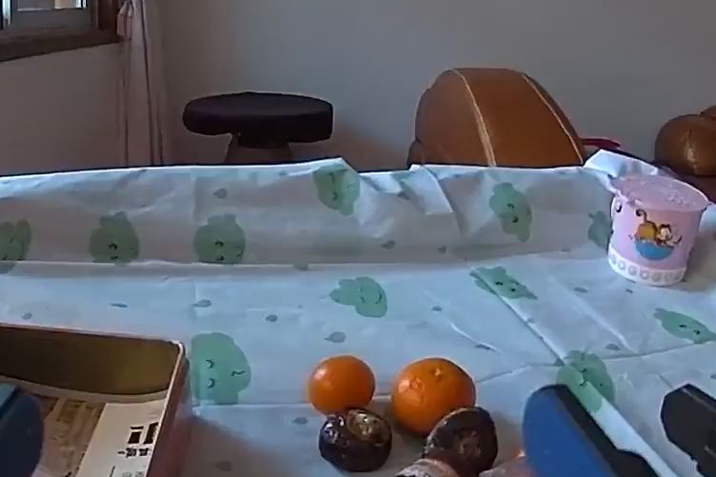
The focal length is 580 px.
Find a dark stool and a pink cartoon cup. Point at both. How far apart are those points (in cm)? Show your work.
Dark stool: pixel (262, 125), depth ≈ 212.1 cm
Pink cartoon cup: pixel (654, 210), depth ≈ 44.4 cm
Difference across the image ≈ 53.4 cm
Depth difference = 212.1 - 44.4 = 167.7 cm
Total distance = sqrt(difference across the image^2 + depth difference^2) = sqrt(53.4^2 + 167.7^2) = 176.0 cm
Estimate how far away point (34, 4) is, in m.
1.93
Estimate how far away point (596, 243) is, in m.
0.54
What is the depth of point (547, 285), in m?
0.47
